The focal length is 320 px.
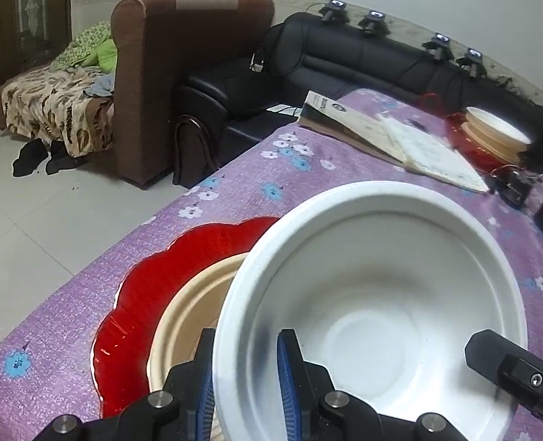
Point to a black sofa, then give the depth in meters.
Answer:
[366, 57], 1.316 meters

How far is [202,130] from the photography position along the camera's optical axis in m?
1.26

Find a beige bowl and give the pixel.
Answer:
(189, 318)

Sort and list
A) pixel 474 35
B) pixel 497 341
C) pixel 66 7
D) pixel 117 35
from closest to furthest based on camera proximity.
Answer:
pixel 497 341
pixel 117 35
pixel 474 35
pixel 66 7

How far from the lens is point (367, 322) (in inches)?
5.19

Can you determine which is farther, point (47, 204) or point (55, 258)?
point (47, 204)

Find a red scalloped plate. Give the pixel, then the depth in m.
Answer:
(152, 287), 0.159 m

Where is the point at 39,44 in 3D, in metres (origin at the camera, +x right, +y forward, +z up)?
(-1.943, 1.946, 1.621)

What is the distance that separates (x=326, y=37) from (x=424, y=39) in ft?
1.71

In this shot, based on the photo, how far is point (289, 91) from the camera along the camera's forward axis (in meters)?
1.45

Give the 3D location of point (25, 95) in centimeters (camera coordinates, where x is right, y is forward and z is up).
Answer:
(-142.2, 139.4, 79.6)

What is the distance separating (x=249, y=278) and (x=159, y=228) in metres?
0.17

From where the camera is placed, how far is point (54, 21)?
1.95 m

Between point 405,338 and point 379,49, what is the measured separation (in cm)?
152.0

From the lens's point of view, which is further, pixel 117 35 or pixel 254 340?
pixel 117 35

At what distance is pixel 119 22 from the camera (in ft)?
3.04

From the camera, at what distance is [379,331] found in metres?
0.13

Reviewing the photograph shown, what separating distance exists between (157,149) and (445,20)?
5.104 ft

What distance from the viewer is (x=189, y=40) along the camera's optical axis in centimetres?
113.8

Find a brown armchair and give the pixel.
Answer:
(168, 73)

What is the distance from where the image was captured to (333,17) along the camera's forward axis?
1.39 m
